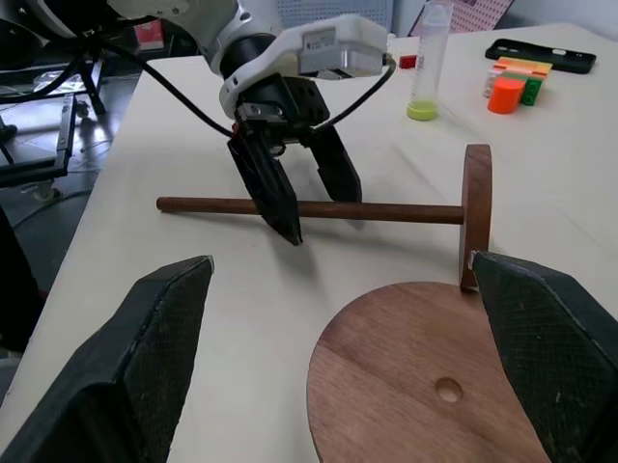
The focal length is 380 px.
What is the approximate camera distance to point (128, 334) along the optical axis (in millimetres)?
62

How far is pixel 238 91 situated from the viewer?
0.254m

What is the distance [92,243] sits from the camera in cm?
29.9

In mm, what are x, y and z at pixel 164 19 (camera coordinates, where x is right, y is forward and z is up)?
(-100, 269, 152)

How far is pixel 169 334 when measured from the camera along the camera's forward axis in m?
0.072

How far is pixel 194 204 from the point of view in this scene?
1.022 feet

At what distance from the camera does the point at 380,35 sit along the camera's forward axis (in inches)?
8.54

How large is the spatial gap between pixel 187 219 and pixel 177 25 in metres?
0.145

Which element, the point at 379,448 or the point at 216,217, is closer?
the point at 379,448

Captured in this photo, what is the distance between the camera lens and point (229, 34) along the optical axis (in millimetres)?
263

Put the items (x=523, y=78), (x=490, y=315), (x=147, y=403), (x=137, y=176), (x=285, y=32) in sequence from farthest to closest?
(x=523, y=78)
(x=137, y=176)
(x=285, y=32)
(x=490, y=315)
(x=147, y=403)

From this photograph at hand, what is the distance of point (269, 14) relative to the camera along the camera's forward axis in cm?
26.8

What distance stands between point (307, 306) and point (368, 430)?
0.086 m

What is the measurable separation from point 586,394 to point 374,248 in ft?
0.722

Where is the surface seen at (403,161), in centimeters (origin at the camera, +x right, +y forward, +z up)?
(9.8, 37.8, 6.9)

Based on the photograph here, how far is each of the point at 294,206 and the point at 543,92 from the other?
0.437 meters

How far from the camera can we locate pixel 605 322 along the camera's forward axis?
6.4cm

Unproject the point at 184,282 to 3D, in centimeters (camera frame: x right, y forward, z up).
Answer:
(-2.5, 8.0, -1.1)

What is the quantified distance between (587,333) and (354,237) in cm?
22.8

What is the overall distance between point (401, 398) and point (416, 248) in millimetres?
121

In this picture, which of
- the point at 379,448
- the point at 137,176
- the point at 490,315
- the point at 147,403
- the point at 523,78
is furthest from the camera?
the point at 523,78

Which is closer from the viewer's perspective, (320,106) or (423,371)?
(423,371)

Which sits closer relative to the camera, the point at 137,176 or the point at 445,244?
the point at 445,244
